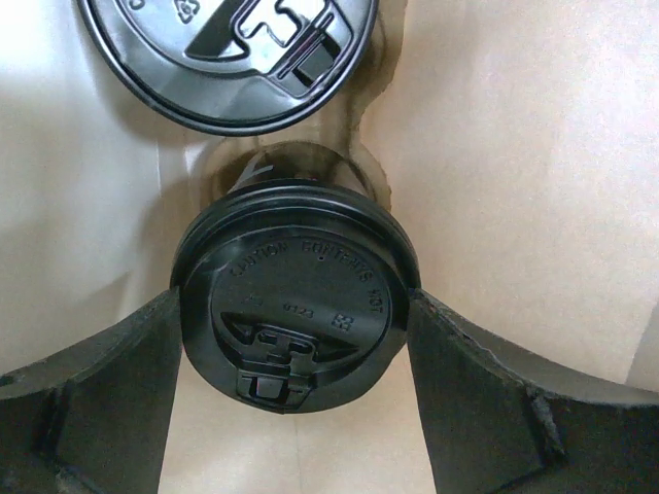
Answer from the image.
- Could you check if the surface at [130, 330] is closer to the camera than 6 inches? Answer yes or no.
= yes
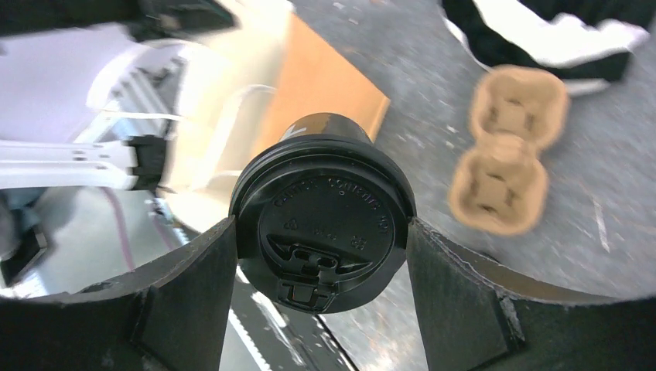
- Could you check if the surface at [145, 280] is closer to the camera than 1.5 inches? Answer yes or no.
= no
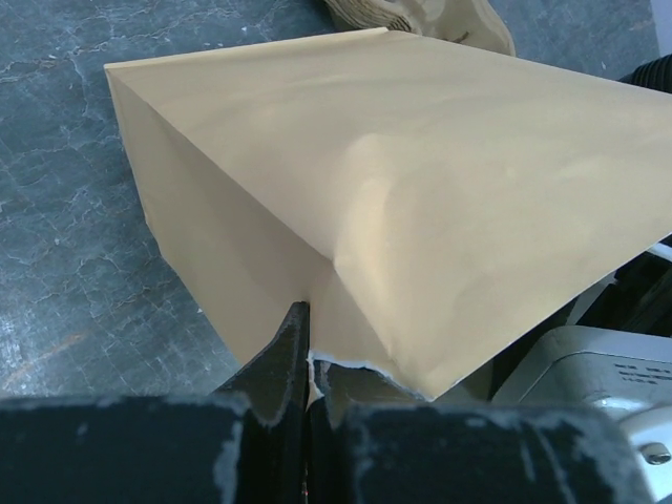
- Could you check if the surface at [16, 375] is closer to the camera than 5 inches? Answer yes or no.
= no
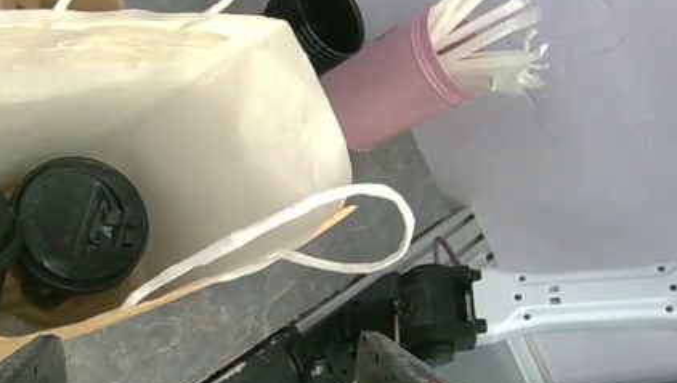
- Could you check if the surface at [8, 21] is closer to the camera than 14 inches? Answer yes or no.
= yes
